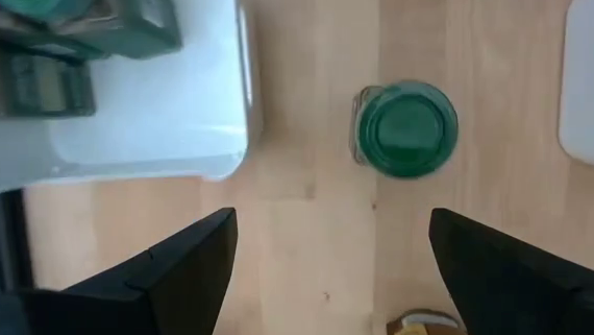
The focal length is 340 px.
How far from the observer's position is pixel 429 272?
265mm

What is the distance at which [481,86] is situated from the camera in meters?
0.241

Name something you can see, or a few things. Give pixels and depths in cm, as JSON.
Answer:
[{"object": "green-lidded spice jar", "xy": [406, 128], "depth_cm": 14.9}]

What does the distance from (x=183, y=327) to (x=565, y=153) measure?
28.2 centimetres

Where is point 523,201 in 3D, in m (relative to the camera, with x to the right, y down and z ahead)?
(0.171, 0.026, 0.249)

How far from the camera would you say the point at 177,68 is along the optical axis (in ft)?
0.862

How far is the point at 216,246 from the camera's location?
85mm

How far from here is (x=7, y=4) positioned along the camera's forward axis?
6.28 inches

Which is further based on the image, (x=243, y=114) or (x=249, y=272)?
(x=249, y=272)

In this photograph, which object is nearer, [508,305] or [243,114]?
[508,305]

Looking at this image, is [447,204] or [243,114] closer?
[243,114]

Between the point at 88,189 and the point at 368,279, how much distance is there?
24.6 cm

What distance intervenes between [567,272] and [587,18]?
0.229 metres

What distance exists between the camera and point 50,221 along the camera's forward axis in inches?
11.69

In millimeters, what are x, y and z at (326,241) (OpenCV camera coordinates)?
(24, 59, 271)

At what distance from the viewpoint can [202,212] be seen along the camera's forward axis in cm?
28.0

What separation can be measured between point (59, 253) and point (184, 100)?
180 millimetres

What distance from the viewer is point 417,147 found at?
0.492 ft
